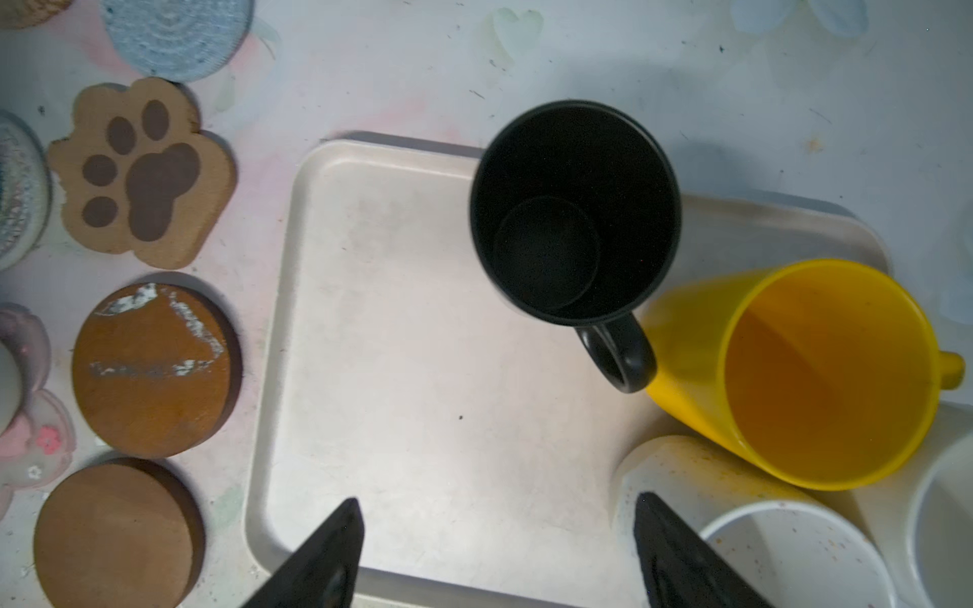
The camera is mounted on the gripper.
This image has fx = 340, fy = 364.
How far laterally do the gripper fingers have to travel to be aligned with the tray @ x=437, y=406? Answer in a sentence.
The left/right displacement of the tray @ x=437, y=406 relative to the tool tip is 0.036 m to the left.
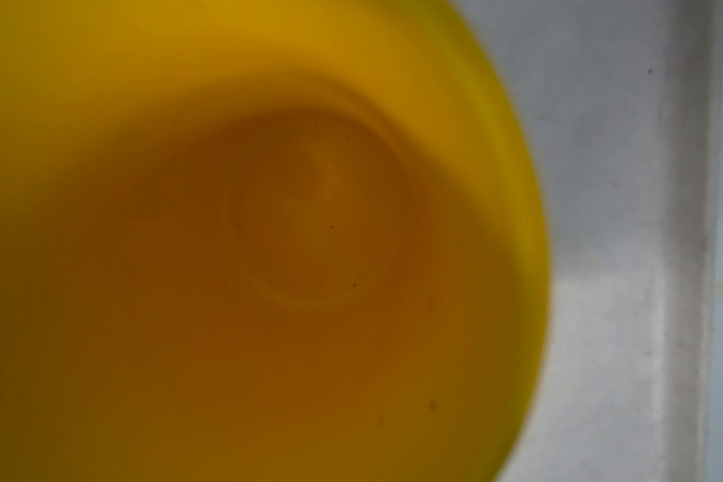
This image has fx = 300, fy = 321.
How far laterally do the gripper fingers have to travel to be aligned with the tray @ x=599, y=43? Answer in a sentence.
The left/right displacement of the tray @ x=599, y=43 relative to the tool tip is 0.092 m to the right.
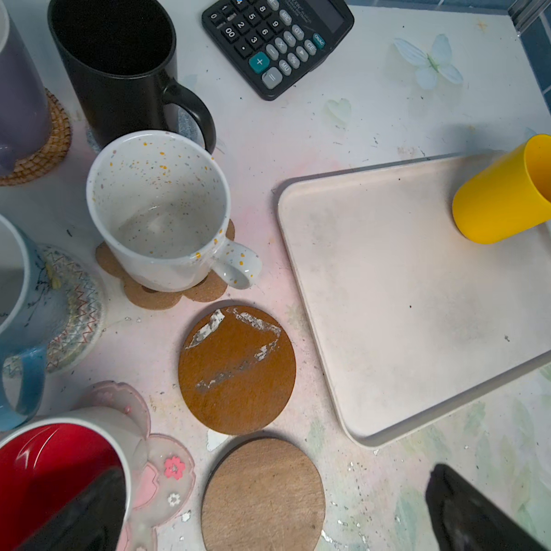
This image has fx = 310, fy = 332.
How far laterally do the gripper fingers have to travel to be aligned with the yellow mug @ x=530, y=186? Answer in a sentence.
The left/right displacement of the yellow mug @ x=530, y=186 relative to the tool tip is 0.257 m to the right.
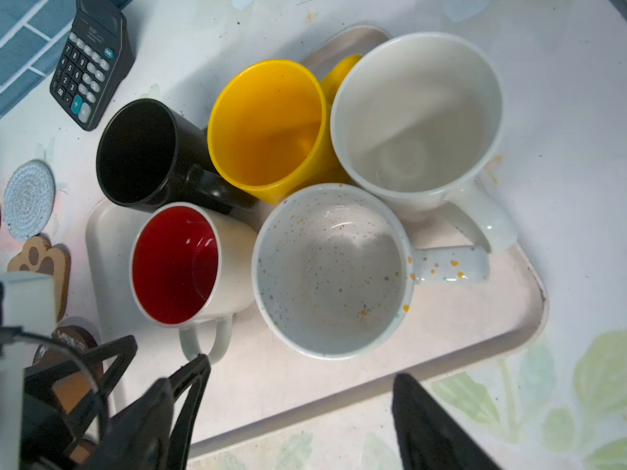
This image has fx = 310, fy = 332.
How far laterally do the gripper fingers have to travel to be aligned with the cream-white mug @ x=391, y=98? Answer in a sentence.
The left/right displacement of the cream-white mug @ x=391, y=98 relative to the tool tip is 0.078 m to the right.
